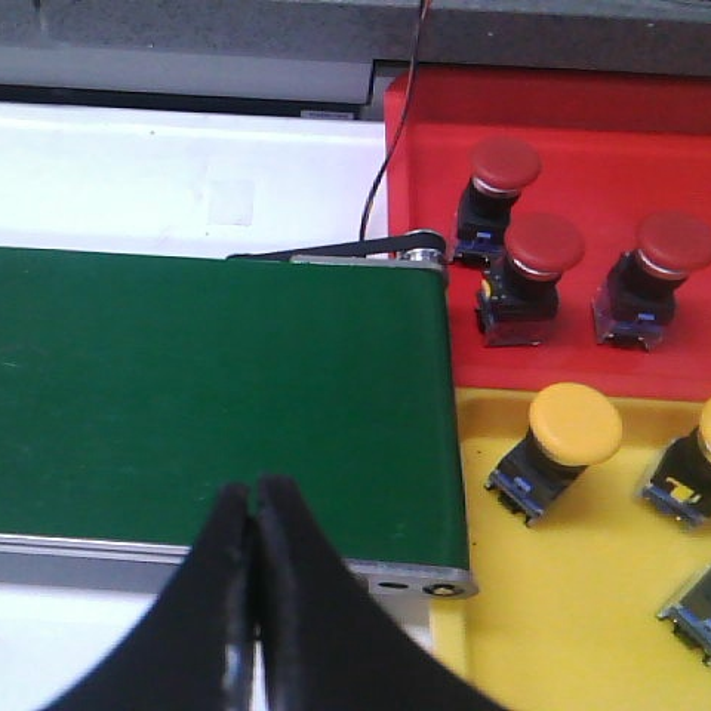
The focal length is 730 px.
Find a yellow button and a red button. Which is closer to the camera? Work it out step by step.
Yellow button: pixel (573, 421), depth ≈ 30.8 cm
Red button: pixel (505, 162), depth ≈ 39.4 cm
Depths: 30.8 < 39.4
Answer: yellow button
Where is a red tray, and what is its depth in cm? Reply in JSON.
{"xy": [633, 147], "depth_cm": 50.7}
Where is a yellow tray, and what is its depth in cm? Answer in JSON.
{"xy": [560, 630], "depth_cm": 33.4}
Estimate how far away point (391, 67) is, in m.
0.492
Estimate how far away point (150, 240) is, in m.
0.471
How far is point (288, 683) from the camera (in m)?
0.064
